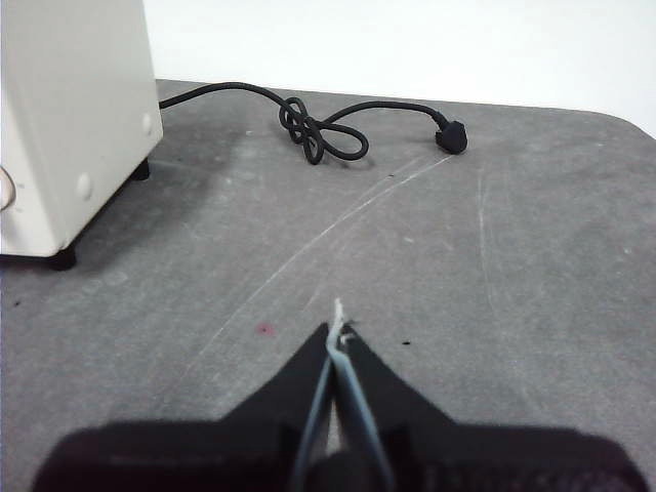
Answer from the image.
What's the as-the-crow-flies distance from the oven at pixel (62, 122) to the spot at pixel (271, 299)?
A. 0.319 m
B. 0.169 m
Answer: B
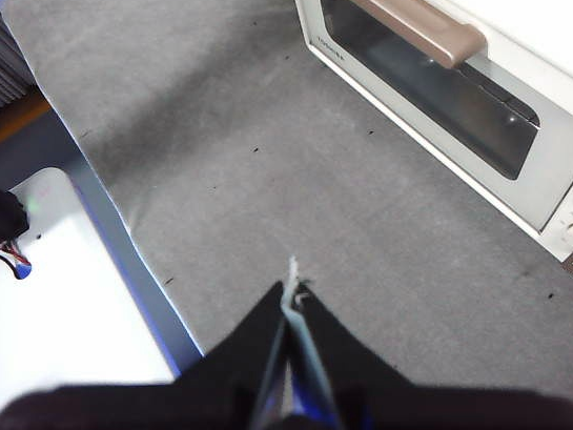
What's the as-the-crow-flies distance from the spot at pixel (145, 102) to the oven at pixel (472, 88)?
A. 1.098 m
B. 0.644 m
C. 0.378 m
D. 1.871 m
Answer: C
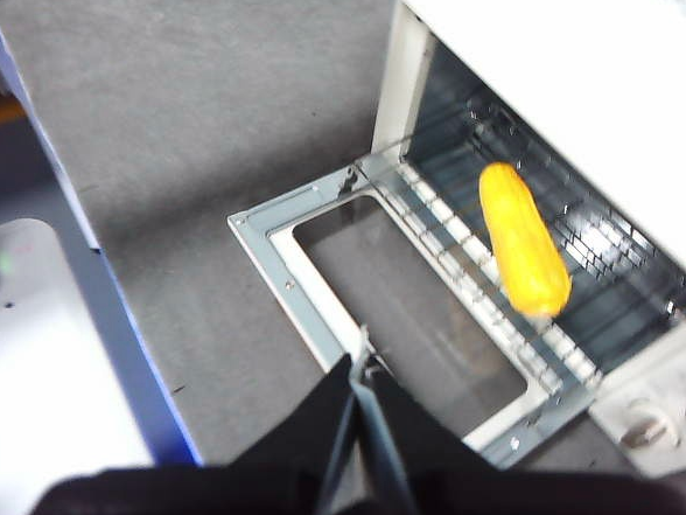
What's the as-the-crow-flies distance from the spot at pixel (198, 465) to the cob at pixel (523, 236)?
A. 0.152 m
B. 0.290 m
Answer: B
